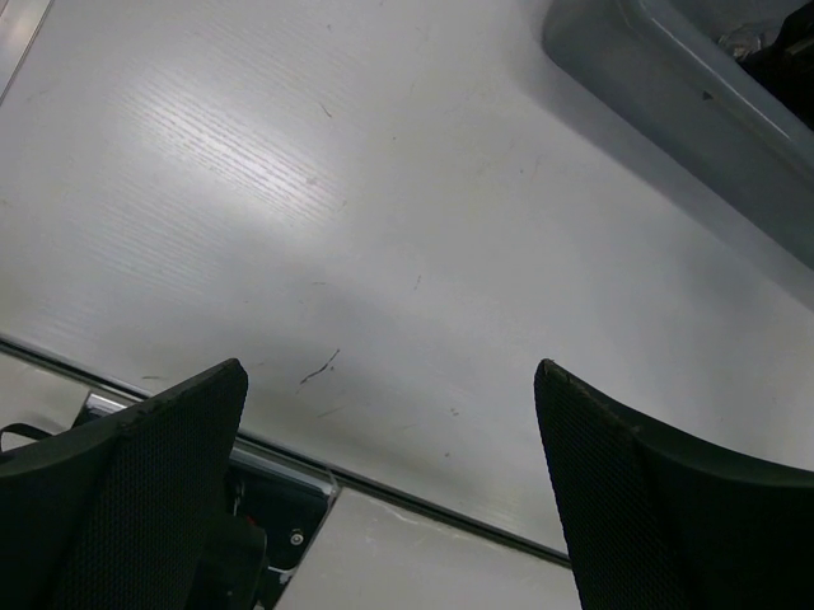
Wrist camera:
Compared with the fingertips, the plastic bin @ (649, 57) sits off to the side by 6.3 in to the right.
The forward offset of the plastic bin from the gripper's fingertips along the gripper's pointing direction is 9.8 in.
